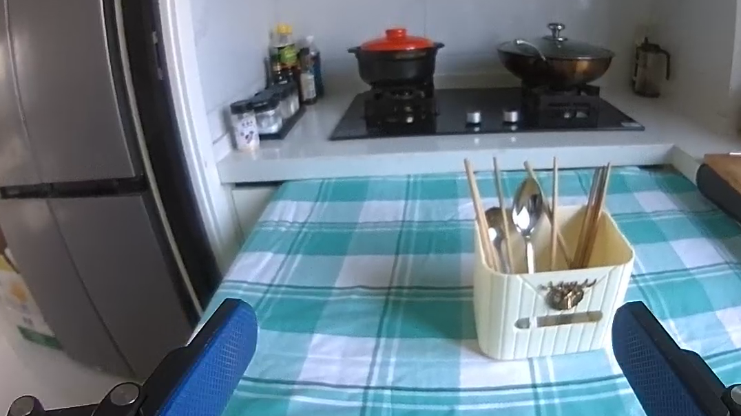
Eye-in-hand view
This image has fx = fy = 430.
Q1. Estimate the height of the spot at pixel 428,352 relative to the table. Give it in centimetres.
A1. 0.0

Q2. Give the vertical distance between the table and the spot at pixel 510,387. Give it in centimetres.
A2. 0.0

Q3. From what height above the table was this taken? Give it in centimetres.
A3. 36.8

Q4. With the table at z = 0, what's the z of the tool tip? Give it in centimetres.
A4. 28.0

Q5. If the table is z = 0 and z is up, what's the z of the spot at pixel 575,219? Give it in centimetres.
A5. 10.8

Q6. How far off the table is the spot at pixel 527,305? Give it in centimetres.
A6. 8.2

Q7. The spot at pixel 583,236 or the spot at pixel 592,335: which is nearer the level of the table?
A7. spot at pixel 592,335

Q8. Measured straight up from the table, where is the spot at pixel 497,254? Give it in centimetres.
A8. 8.0

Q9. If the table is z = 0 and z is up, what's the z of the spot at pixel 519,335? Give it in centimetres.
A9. 3.8

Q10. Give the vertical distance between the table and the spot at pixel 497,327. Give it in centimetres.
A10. 5.2

